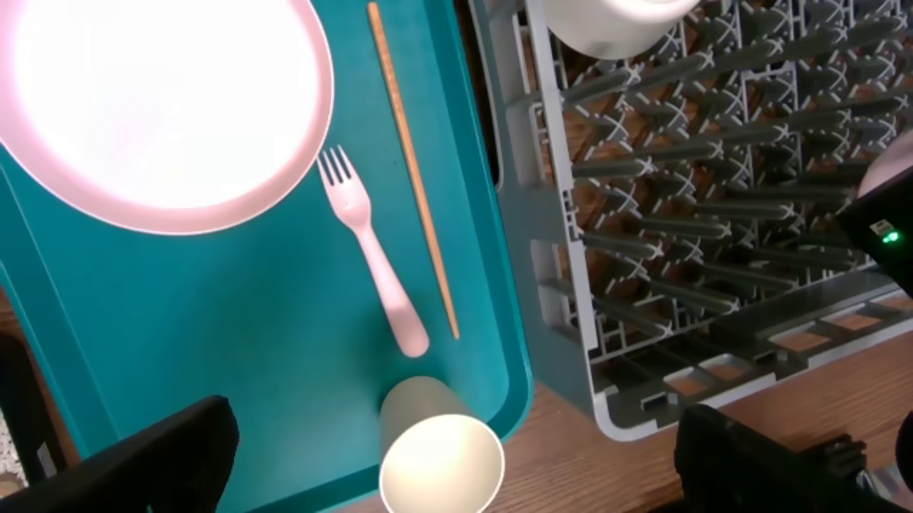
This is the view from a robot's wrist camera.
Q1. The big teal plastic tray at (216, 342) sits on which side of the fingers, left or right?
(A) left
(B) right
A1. A

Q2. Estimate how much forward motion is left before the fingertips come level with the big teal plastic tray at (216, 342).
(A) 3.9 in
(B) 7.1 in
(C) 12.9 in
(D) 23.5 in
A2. B

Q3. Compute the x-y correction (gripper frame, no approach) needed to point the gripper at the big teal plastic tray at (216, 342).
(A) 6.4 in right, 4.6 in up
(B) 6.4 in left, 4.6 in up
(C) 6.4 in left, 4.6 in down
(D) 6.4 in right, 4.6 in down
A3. C

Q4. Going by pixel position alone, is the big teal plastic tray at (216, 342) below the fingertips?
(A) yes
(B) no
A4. B

